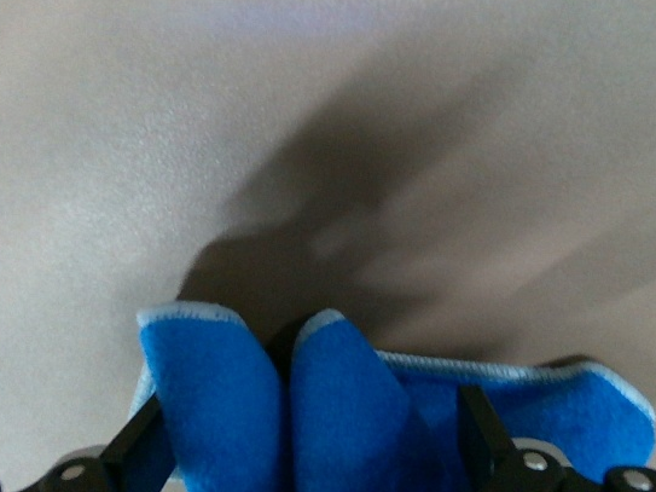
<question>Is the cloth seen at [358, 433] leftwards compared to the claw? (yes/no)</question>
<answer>No.</answer>
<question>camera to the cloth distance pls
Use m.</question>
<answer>0.133 m.</answer>
